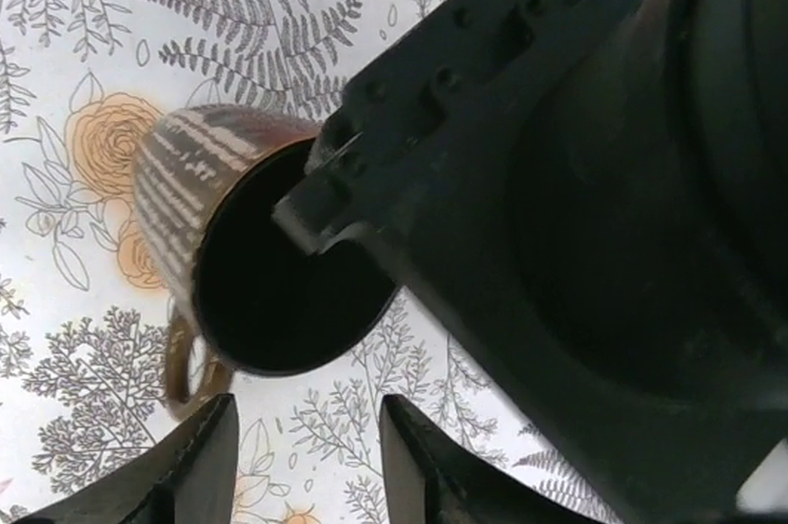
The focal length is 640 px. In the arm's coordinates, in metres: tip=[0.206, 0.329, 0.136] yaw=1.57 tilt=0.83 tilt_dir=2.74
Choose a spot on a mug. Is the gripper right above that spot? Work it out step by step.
Mug: pixel (280, 307)
Where the gripper would land: (267, 383)
Gap right in the image ~ 0.009 m
Gap up in the image ~ 0.020 m
Image right, in the arm's axes = (cos(yaw), sin(yaw)) = (cos(1.57), sin(1.57)) = (0.001, 1.000)
Image up, in the arm's axes = (-sin(yaw), cos(yaw)) = (-1.000, 0.001)
Move = gap right * image right + gap up * image up = 0.009 * (0.001, 1.000) + 0.020 * (-1.000, 0.001) = (-0.020, 0.009) m
Target = tip + move = (0.206, 0.329) + (-0.020, 0.009) = (0.186, 0.338) m
Length of the move = sqrt((-0.020)**2 + 0.009**2) = 0.022 m
Lined up (within 0.02 m)? 0.022 >= 0.02, so no
